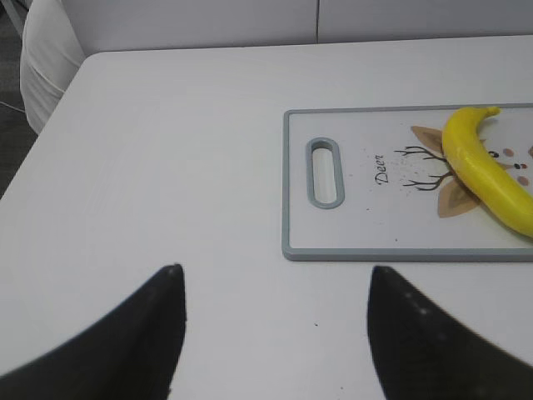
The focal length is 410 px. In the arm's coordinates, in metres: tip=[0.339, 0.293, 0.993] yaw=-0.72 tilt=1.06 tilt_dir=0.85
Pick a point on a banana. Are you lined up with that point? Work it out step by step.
Banana: pixel (478, 167)
Going straight down, the gripper lands: below the image
Gap right in the image ≈ 0.208 m
Gap up in the image ≈ 0.234 m
Image right, in the arm's axes = (cos(yaw), sin(yaw)) = (cos(-0.72), sin(-0.72)) = (0.752, -0.659)
Image up, in the arm's axes = (-sin(yaw), cos(yaw)) = (0.659, 0.752)
Move = gap right · image right + gap up · image up = 0.208 · (0.752, -0.659) + 0.234 · (0.659, 0.752) = (0.311, 0.039) m
Goal = tip + move = (0.339, 0.293) + (0.311, 0.039) = (0.650, 0.332) m
Distance to move = √(0.311² + 0.039²) = 0.313 m
Lined up (within 0.02 m)? 0.313 ≥ 0.02, so no
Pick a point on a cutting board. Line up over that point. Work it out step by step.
Cutting board: pixel (366, 241)
Going straight down, the gripper lands: below the image
Gap right in the image ≈ 0.091 m
Gap up in the image ≈ 0.168 m
Image right, in the arm's axes = (cos(yaw), sin(yaw)) = (cos(-0.72), sin(-0.72)) = (0.752, -0.659)
Image up, in the arm's axes = (-sin(yaw), cos(yaw)) = (0.659, 0.752)
Move = gap right · image right + gap up · image up = 0.091 · (0.752, -0.659) + 0.168 · (0.659, 0.752) = (0.179, 0.066) m
Goal = tip + move = (0.339, 0.293) + (0.179, 0.066) = (0.518, 0.359) m
Distance to move = √(0.179² + 0.066²) = 0.191 m
Lined up before the move (within 0.02 m)? 0.191 ≥ 0.02, so no
